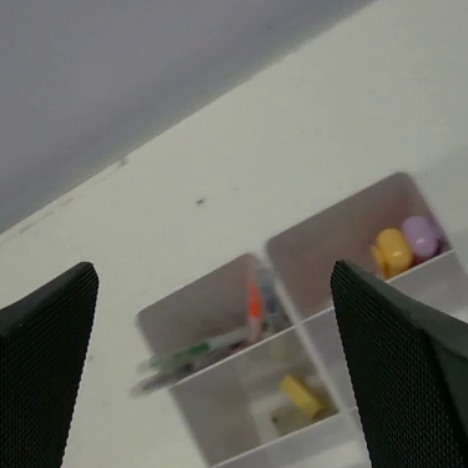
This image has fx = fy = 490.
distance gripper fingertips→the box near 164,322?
about 7.4 inches
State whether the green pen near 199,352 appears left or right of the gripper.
left
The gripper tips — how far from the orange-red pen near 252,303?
about 7.0 inches
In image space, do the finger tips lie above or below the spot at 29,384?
above
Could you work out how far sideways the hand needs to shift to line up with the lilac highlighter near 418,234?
4.4 inches to the right
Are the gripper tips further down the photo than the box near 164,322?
no
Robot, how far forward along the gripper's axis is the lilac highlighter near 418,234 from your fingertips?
about 3.0 inches
